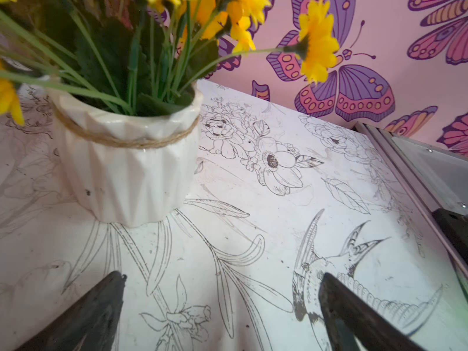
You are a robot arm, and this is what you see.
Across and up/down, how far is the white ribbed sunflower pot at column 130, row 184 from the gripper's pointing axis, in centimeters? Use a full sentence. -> Aligning the claw with the white ribbed sunflower pot at column 130, row 184 in the gripper frame takes 5.4 cm to the left and 3.0 cm up.
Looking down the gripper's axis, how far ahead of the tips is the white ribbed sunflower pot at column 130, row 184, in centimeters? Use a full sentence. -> Along where the gripper points, the separation between its tips and the white ribbed sunflower pot at column 130, row 184 is 3.8 cm.
